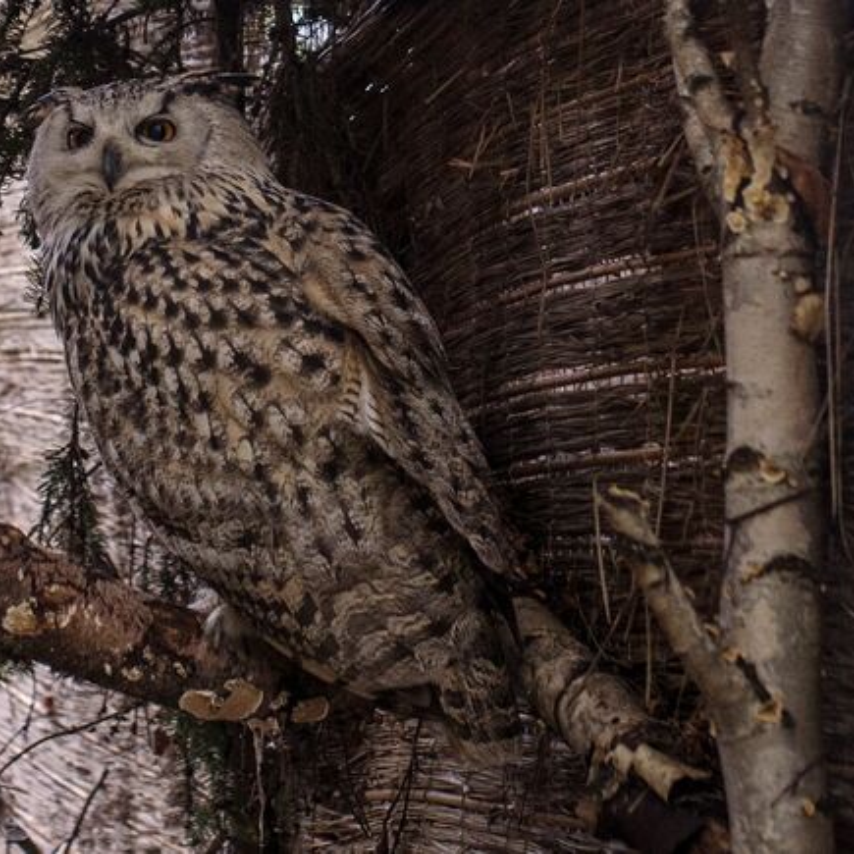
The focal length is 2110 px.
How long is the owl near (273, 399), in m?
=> 0.60
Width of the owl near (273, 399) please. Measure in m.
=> 0.27
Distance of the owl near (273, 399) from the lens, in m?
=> 1.63
